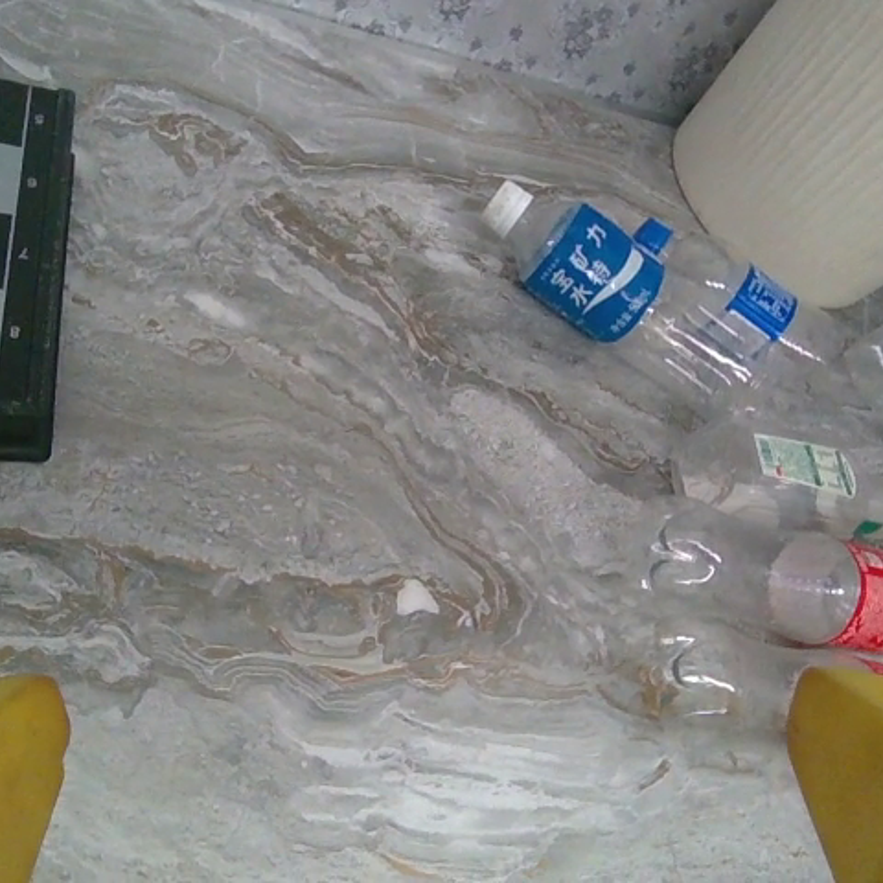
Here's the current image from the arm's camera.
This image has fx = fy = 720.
Prompt: Seen from the wrist camera, if a straight sideways move brings the gripper against the blue-labelled bottle at (x=692, y=317), which side of the blue-labelled bottle at (x=692, y=317), right or left, gets touched?
Response: left

Prompt: From the camera's view, which way should the gripper move to get away from the blue-labelled bottle at (x=692, y=317): right or left?
Response: left

